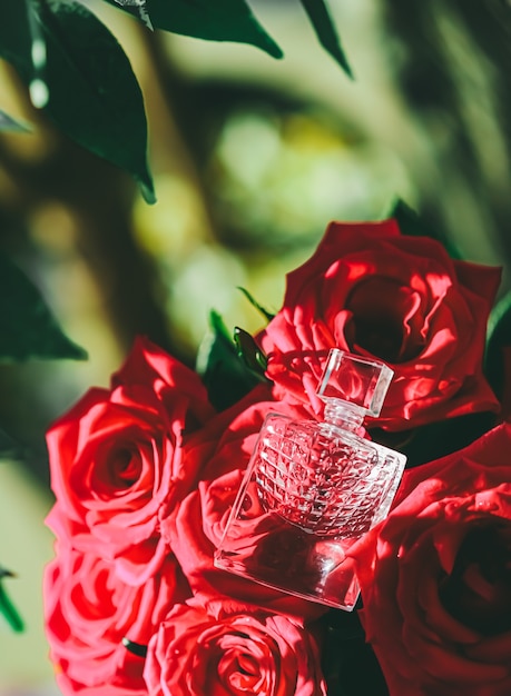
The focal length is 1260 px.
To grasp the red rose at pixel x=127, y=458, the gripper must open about 5 cm.
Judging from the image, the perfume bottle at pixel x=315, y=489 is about 7 cm long.
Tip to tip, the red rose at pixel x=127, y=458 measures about 7 cm.
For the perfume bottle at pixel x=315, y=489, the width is 4 cm.
